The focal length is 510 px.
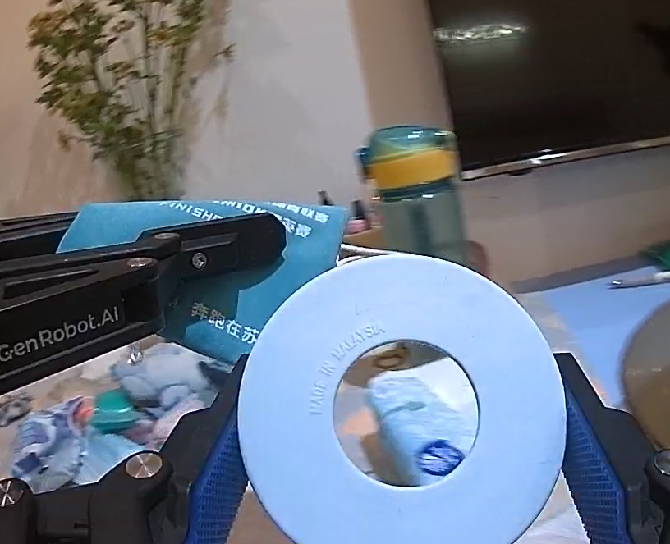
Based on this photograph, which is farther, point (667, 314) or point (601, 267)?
point (601, 267)

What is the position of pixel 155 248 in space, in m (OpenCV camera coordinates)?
(-0.052, -0.006, 0.139)

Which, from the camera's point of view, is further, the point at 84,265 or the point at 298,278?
the point at 298,278

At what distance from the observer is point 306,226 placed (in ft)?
0.627

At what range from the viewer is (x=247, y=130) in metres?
0.627

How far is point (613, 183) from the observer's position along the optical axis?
1.867 ft

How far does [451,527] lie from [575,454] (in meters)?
0.028

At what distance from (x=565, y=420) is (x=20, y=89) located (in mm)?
852

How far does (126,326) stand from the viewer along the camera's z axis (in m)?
0.119

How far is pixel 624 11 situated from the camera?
1.398 feet

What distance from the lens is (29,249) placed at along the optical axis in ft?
0.509

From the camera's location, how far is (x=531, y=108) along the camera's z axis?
47.4 centimetres

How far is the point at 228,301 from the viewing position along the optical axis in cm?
17.4

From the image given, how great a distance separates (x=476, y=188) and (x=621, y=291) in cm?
21.7

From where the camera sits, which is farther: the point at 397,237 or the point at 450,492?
the point at 397,237

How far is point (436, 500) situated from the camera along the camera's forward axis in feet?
0.284

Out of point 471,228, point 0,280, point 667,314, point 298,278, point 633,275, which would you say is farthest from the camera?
point 471,228

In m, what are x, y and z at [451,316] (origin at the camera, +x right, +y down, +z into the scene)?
(0.024, 0.009, 0.101)

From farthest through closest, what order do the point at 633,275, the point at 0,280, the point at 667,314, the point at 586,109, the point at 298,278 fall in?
1. the point at 633,275
2. the point at 586,109
3. the point at 667,314
4. the point at 298,278
5. the point at 0,280

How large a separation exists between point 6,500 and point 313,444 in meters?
0.060

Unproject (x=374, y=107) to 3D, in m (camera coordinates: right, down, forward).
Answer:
(0.045, -0.201, 0.594)

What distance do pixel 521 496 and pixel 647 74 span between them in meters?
0.530

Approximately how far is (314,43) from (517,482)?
59.4cm
